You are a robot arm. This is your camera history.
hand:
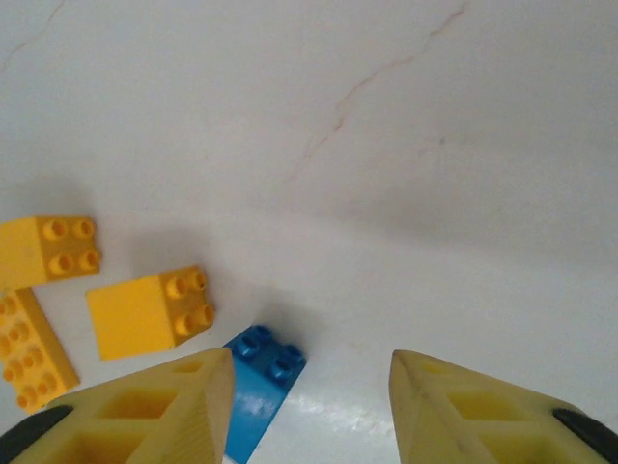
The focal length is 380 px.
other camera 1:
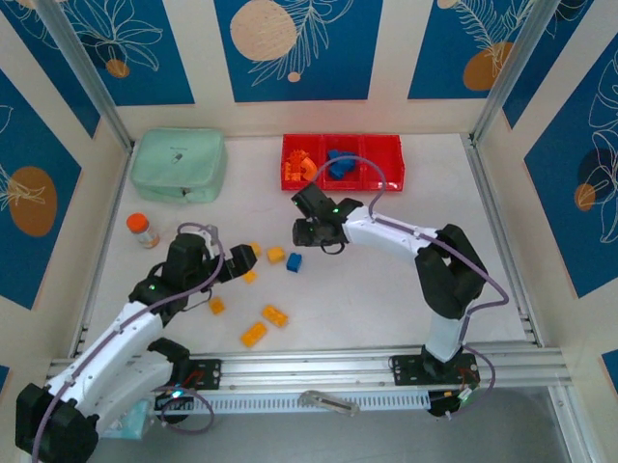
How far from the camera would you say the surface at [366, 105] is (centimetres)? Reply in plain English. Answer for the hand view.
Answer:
Measured from the camera, the surface at [366, 105] is 16.2 cm away.
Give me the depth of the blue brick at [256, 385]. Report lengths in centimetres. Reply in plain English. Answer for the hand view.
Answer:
Measured from the camera, the blue brick at [256, 385] is 14.4 cm away.
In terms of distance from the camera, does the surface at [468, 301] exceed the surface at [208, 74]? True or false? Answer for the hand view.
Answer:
false
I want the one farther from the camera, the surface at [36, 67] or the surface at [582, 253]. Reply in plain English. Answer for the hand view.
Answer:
From the camera's viewpoint, the farther of the surface at [36, 67] and the surface at [582, 253] is the surface at [36, 67].
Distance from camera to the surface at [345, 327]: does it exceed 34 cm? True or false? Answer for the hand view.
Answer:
false
